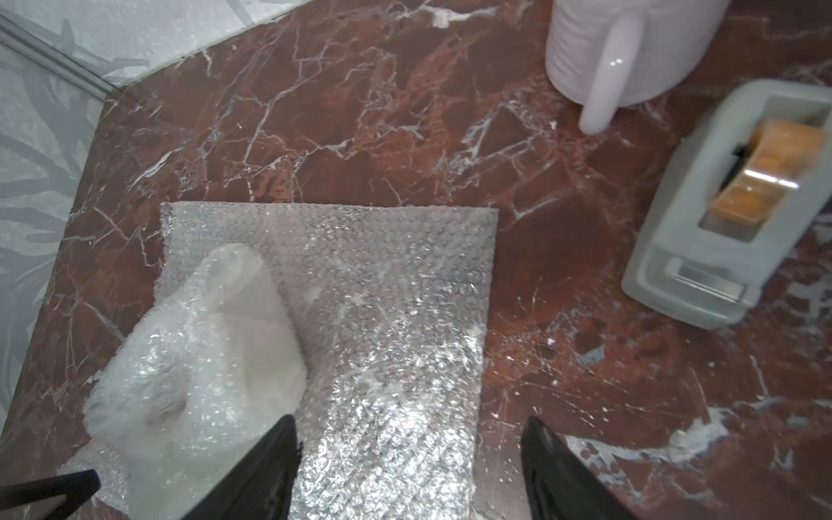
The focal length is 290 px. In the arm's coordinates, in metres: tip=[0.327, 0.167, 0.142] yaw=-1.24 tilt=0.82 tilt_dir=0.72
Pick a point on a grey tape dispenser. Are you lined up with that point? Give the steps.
Grey tape dispenser: at (720, 215)
Spot straight below the gripper: (477, 386)
Offset right in the picture ≈ 0.138 m
Offset up in the picture ≈ 0.087 m
Picture right, in the arm's axes = (cos(yaw), sin(yaw)) = (cos(-1.24), sin(-1.24)) = (0.325, -0.946)
Picture up, in the arm's axes = (-sin(yaw), cos(yaw)) = (0.946, 0.325)
Move = offset right · picture right + offset up · picture up = 0.138 · (0.325, -0.946) + 0.087 · (0.946, 0.325) = (0.127, -0.102) m
New position = tip + move = (0.327, 0.167) + (0.127, -0.102) = (0.454, 0.065) m
Distance to move = √(0.127² + (-0.102)²) = 0.163 m
Lined up (within 0.02 m)? 0.163 ≥ 0.02, so no
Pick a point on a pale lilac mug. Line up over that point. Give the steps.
Pale lilac mug: at (620, 44)
Spot straight below the gripper: (477, 386)
Offset right in the picture ≈ 0.098 m
Offset up in the picture ≈ 0.167 m
Picture right, in the arm's axes = (cos(yaw), sin(yaw)) = (cos(-1.24), sin(-1.24)) = (0.325, -0.946)
Picture up, in the arm's axes = (-sin(yaw), cos(yaw)) = (0.946, 0.325)
Move = offset right · picture right + offset up · picture up = 0.098 · (0.325, -0.946) + 0.167 · (0.946, 0.325) = (0.190, -0.038) m
New position = tip + move = (0.327, 0.167) + (0.190, -0.038) = (0.517, 0.129) m
Distance to move = √(0.190² + (-0.038)²) = 0.194 m
Already lined up (within 0.02 m)? 0.194 ≥ 0.02, so no
